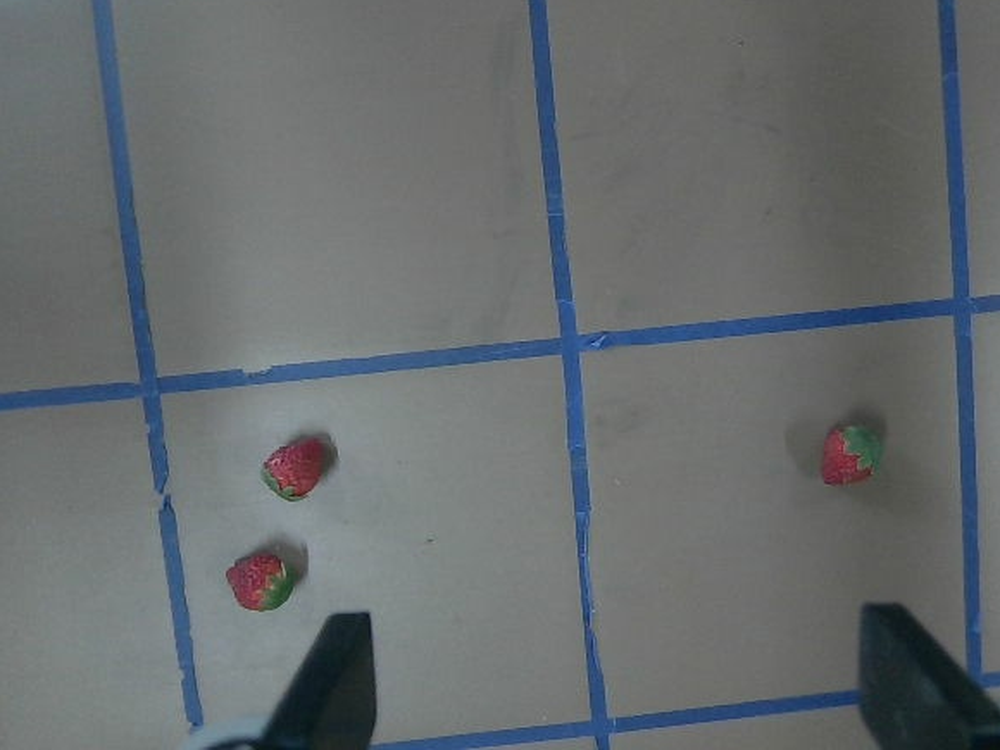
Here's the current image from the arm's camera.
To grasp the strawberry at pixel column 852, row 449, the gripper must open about 3.1 centimeters.
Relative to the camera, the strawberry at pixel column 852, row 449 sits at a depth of 45.6 centimeters.
